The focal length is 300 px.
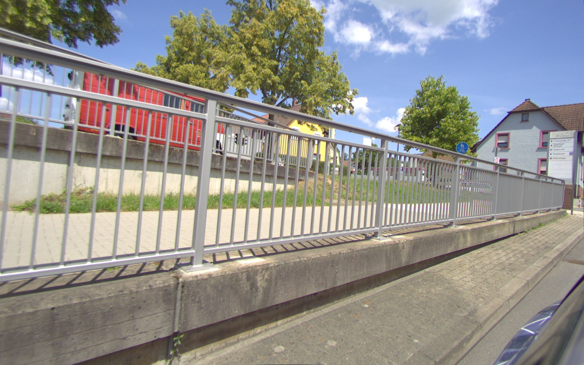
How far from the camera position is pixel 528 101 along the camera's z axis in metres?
32.8

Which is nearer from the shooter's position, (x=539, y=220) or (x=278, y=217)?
(x=278, y=217)

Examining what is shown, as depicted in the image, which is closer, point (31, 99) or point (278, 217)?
point (31, 99)

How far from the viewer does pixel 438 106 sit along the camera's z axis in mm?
20567

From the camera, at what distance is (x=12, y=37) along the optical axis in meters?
1.48

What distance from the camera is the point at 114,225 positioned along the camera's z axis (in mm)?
3931

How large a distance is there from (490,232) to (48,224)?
7525 millimetres

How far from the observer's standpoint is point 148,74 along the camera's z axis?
6.38 ft

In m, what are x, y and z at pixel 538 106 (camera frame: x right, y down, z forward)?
(26.28, -7.39, 31.73)

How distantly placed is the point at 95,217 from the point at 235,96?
3160 millimetres

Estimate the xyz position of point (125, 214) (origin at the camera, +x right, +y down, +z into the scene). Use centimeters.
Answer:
(-254, 53, 470)

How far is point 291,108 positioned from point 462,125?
67.5 feet

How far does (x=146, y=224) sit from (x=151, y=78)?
274cm

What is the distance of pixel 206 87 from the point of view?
7.21 feet

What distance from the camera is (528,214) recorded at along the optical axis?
8.87 metres

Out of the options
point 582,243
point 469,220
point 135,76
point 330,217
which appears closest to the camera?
point 135,76

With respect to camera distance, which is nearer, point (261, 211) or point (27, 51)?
point (27, 51)

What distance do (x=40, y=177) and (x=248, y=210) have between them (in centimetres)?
356

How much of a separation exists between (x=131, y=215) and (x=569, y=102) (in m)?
44.9

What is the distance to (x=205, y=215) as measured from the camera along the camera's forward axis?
5.18m

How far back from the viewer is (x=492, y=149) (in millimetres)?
34601

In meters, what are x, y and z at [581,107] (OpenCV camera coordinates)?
(31.16, -7.35, 32.10)

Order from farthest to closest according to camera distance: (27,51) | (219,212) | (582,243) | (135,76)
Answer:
(582,243)
(219,212)
(135,76)
(27,51)
